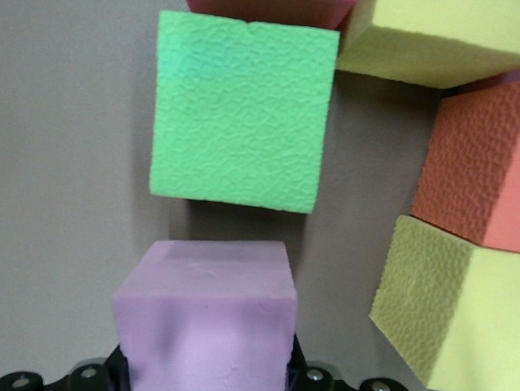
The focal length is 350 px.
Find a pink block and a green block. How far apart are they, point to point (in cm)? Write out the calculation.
Pink block: at (205, 310), depth ≈ 11.6 cm
Green block: at (243, 89), depth ≈ 11.9 cm
Difference across the image ≈ 7.6 cm
Depth difference = 11.9 − 11.6 = 0.3 cm
Total distance = √(difference across the image² + depth difference²) = √(7.6² + 0.3²) = 7.6 cm
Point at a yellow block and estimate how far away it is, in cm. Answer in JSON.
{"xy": [446, 305], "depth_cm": 13.9}
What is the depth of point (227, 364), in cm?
12.1
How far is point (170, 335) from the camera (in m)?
0.12
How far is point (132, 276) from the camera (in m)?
0.13
